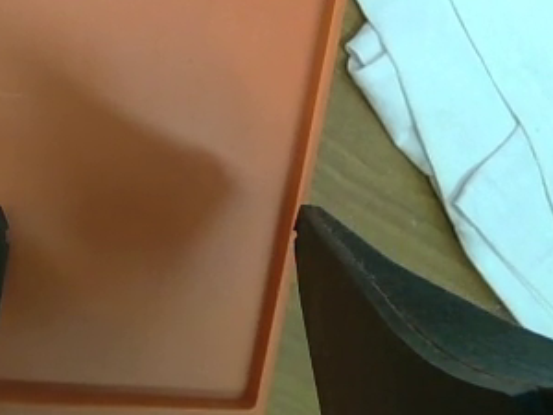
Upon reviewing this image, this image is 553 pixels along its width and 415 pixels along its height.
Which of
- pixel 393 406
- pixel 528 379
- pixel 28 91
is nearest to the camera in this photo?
pixel 528 379

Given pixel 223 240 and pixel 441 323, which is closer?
pixel 441 323

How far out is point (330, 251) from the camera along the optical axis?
123 mm

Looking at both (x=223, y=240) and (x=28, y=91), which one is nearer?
(x=28, y=91)

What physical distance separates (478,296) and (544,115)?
0.101 meters

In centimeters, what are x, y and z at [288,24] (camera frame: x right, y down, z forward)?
(0.3, -4.2, 16.6)

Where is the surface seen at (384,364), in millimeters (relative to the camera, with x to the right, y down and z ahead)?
(13, 19, 94)

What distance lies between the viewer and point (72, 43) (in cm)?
14.7

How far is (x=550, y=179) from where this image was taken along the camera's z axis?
384 mm

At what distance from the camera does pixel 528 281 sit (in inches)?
15.60

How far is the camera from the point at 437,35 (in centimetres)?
35.1

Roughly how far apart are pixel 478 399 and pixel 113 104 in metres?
0.108

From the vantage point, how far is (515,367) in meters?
0.075

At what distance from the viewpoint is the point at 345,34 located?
1.118 feet

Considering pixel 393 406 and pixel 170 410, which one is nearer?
pixel 393 406

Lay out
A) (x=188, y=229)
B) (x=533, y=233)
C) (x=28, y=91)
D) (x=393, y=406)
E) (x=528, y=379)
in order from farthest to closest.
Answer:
(x=533, y=233) → (x=188, y=229) → (x=28, y=91) → (x=393, y=406) → (x=528, y=379)

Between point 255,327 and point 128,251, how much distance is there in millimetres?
38

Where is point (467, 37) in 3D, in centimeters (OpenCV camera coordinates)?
(9.1, -8.2, 35.8)

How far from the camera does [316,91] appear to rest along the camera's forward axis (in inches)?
6.81

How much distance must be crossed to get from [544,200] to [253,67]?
262 millimetres

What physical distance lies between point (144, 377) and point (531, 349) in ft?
0.352

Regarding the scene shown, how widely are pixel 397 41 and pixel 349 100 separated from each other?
0.035 m

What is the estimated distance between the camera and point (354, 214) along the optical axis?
1.194 feet
